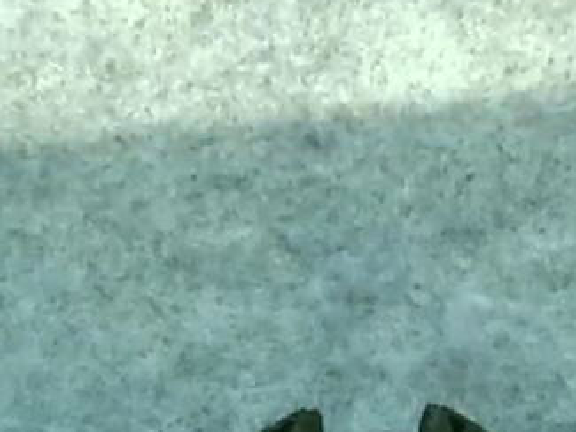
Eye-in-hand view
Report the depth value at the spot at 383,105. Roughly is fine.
In camera coordinates, the spot at 383,105 has a depth of 0.17 m.
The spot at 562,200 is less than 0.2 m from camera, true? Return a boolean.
true
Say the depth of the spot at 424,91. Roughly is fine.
The distance between the lens and the spot at 424,91 is 0.17 m.
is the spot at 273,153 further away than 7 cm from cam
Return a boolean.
true
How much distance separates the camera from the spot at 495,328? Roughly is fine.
Along the camera's viewing axis, the spot at 495,328 is 0.14 m out.
